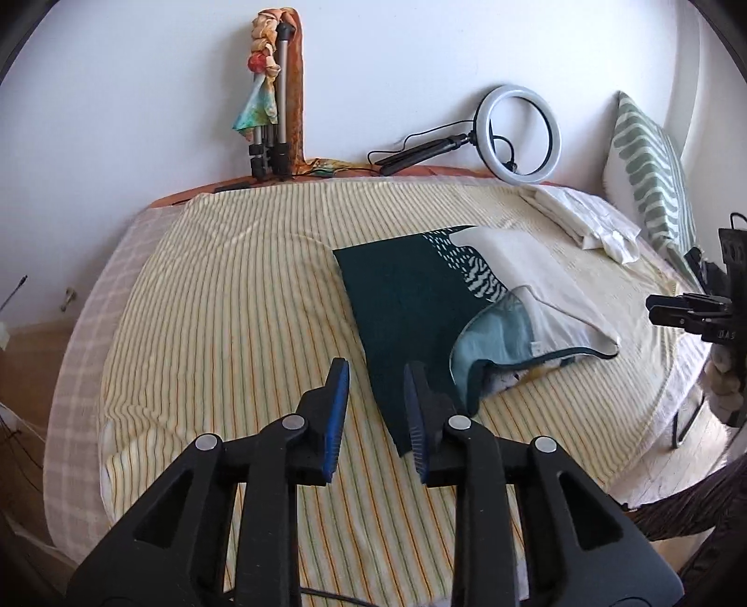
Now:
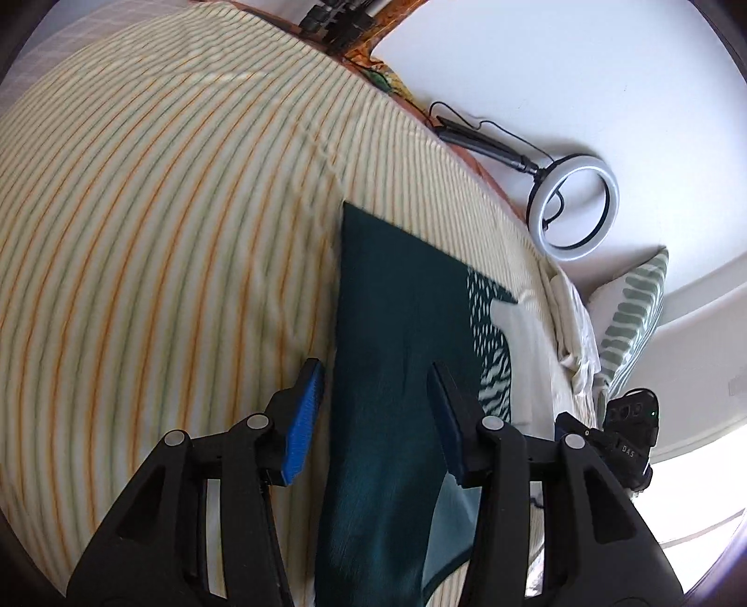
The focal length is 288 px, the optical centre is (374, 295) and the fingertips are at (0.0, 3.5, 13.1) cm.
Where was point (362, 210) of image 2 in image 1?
[342, 250]
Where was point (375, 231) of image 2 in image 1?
[355, 253]
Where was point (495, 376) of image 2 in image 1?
[476, 273]
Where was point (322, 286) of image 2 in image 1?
[340, 292]
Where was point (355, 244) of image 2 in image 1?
[345, 266]
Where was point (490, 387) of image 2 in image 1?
[476, 280]
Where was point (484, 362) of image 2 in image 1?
[463, 270]
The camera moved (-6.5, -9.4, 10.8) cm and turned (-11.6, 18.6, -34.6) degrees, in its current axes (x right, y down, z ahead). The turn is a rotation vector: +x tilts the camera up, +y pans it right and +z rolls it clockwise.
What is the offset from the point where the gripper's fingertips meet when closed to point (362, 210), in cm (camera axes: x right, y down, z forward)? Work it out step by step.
In image 1: (342, 250)
Lens distortion: small
Corrected for the turn = (342, 250) rotated by (11.6, -18.6, 34.6) degrees = (297, 143)
Shift in y = 143 − 210 = -67 px
Pixels from centre = 143 − 295 = -152 px
Depth = (focal length × move down − pixels from centre × move ahead) ÷ shift = (288 × (-9.4) − (-152) × 10.8) ÷ (-67) = (-2707.2 − (-1641.6)) ÷ (-67) = -1065.6 ÷ (-67) = 15.9 cm
Right of the camera ≈ -0.7 cm
Down from the camera ≈ -4.9 cm
From the fingertips = (right, down, depth) − fingertips = (-0.7, -4.9, 15.9) − (0.0, 3.5, 13.1) = (-0.7, -8.4, 2.8) cm
Is that point where the fingertips would close? no
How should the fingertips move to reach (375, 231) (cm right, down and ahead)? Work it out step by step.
In image 1: (355, 253)
Lens distortion: small
Corrected for the turn = (355, 253) rotated by (11.6, -18.6, 34.6) degrees = (308, 156)
Shift in y = 156 − 231 = -75 px
Pixels from centre = 156 − 295 = -139 px
Depth = (focal length × move down − pixels from centre × move ahead) ÷ shift = (288 × (-9.4) − (-139) × 10.8) ÷ (-75) = (-2707.2 − (-1501.2)) ÷ (-75) = -1206 ÷ (-75) = 16.1 cm
Right of the camera = (x − centre x) × depth ÷ focal length = (375 − 374) × 16.1 ÷ 288 = 0.1 cm
Down from the camera = (y − centre y) × depth ÷ focal length = (231 − 295) × 16.1 ÷ 288 = -3.6 cm
From the fingertips = (right, down, depth) − fingertips = (0.1, -3.6, 16.1) − (0.0, 3.5, 13.1) = (0.1, -7.1, 3.0) cm
Is that point where the fingertips would close? no
